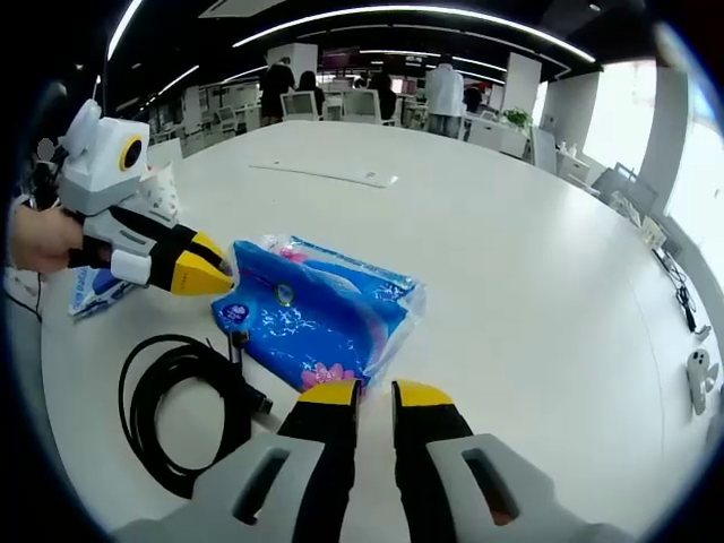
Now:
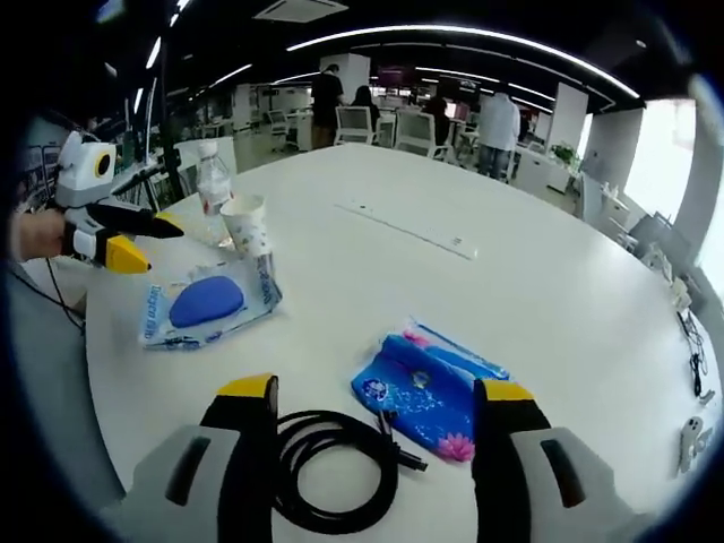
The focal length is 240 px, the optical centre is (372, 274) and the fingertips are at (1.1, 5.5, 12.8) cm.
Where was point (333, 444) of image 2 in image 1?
[181, 374]
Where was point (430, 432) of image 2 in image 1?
[293, 361]
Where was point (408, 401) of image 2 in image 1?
[272, 323]
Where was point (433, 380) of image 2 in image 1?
[299, 294]
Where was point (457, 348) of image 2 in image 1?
[344, 260]
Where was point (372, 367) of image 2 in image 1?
[238, 290]
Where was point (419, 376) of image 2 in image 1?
[283, 291]
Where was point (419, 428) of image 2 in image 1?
[278, 355]
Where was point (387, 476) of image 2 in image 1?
[234, 421]
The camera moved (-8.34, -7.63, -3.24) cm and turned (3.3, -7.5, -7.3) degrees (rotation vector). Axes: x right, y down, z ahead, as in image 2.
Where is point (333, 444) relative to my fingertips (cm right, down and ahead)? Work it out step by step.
Same point in image 1: (181, 374)
Lens distortion: too large to triangulate
Estimated depth ≈ 15.2 cm
Right of the camera ≈ -3.1 cm
Down from the camera ≈ 13.3 cm
Offset = (right, down, depth) − fingertips = (-3.1, 13.3, 15.2) − (1.1, 5.5, 12.8) = (-4.2, 7.8, 2.4) cm
Would the fingertips close on that exact spot? no
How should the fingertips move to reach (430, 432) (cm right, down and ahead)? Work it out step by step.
Same point in image 1: (293, 361)
Lens distortion: too large to triangulate
Estimated depth ≈ 16.1 cm
Right of the camera ≈ 4.8 cm
Down from the camera ≈ 12.9 cm
Offset = (right, down, depth) − fingertips = (4.8, 12.9, 16.1) − (1.1, 5.5, 12.8) = (3.7, 7.4, 3.3) cm
Would the fingertips close on that exact spot? no
